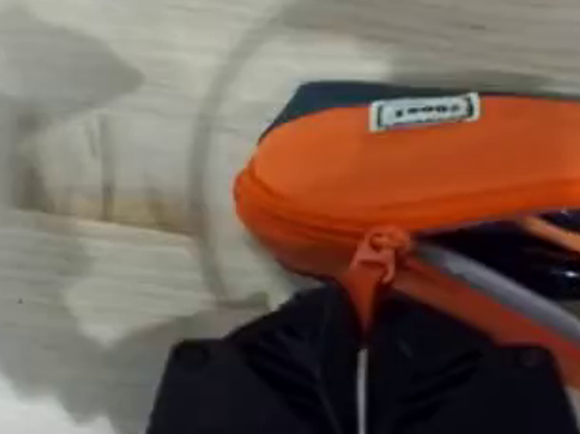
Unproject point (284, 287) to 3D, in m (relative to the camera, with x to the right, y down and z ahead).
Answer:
(-0.002, 0.031, 0.299)

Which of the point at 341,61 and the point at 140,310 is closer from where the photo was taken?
the point at 341,61

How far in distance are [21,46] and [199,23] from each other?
2.91 inches

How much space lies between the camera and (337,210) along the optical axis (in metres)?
0.202

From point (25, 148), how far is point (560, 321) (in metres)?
0.226

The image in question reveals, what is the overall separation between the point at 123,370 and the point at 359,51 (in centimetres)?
17.4

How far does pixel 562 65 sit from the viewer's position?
0.873 feet

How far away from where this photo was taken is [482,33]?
10.58 inches

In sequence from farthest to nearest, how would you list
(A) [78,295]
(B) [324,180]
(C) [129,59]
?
(A) [78,295] → (C) [129,59] → (B) [324,180]

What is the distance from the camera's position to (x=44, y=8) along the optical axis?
11.53 inches

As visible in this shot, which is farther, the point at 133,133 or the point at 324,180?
the point at 133,133

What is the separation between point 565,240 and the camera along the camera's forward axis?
0.752 ft

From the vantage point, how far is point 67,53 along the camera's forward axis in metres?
0.295

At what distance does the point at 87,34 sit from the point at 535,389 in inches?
8.94

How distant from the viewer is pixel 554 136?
0.205 meters

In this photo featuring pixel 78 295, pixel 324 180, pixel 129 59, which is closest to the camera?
pixel 324 180

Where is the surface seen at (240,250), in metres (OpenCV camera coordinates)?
(-0.021, 0.014, 0.299)

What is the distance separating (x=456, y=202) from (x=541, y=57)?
0.347 feet

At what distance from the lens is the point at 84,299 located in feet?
1.028

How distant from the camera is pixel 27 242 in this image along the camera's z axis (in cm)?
31.2

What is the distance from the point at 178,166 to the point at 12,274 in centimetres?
9.0

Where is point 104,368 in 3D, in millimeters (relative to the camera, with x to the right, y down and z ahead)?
(-83, 69, 318)

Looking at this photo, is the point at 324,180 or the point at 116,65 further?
the point at 116,65
